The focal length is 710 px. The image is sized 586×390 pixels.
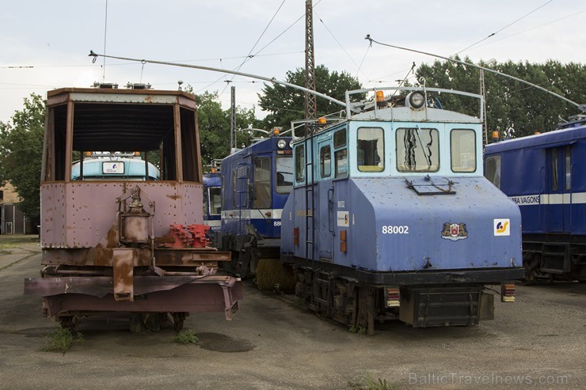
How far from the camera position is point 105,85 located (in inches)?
403

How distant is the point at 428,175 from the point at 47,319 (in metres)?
6.87

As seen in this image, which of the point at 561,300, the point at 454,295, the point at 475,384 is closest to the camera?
the point at 475,384

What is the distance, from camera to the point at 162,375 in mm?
8023

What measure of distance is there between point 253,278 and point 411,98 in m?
8.46

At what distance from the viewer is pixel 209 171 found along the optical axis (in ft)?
89.7

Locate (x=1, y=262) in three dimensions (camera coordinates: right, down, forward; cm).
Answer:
(-1172, 271, 2869)

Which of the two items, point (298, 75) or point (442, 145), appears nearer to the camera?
point (442, 145)

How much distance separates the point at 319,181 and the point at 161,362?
458 centimetres

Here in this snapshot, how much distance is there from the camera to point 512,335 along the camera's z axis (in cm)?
1059

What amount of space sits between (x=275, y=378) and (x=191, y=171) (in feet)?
12.6

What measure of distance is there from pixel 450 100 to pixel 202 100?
29548mm

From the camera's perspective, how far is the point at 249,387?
755 centimetres

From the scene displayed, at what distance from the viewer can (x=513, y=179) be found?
58.1ft

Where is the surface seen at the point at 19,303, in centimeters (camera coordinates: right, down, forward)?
(-558, 221, 1455)

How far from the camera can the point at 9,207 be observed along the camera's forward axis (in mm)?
79062

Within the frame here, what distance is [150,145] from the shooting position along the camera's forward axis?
41.4 ft

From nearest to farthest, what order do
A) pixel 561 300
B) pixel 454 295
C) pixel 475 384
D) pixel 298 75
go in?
pixel 475 384 → pixel 454 295 → pixel 561 300 → pixel 298 75

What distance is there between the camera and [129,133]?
39.3 ft

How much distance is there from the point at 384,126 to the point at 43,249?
207 inches

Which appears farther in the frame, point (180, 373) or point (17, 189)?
point (17, 189)

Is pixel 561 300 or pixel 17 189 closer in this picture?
pixel 561 300

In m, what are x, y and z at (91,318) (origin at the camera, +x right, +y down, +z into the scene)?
(-3.15, 1.93, 11.13)
